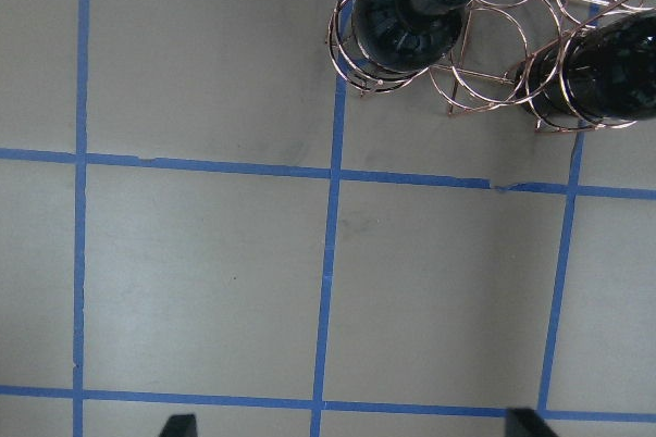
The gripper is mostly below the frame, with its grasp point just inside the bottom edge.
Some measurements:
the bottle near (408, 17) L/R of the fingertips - Right
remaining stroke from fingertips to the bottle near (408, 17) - 15.0 centimeters
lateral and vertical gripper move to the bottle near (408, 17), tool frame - Right 4.5 centimeters and up 17.3 centimeters
